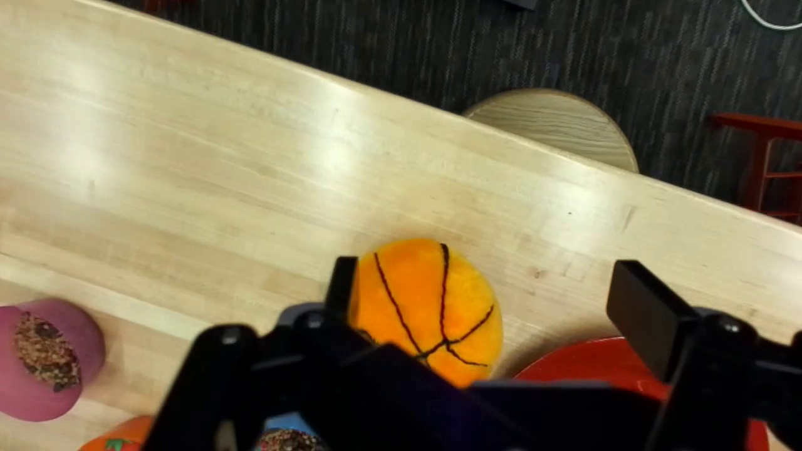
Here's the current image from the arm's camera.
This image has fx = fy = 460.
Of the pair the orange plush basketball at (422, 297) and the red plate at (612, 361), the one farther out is the red plate.
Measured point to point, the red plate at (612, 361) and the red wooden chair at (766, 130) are 1081 mm apart.
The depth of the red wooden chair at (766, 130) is 1138 mm.
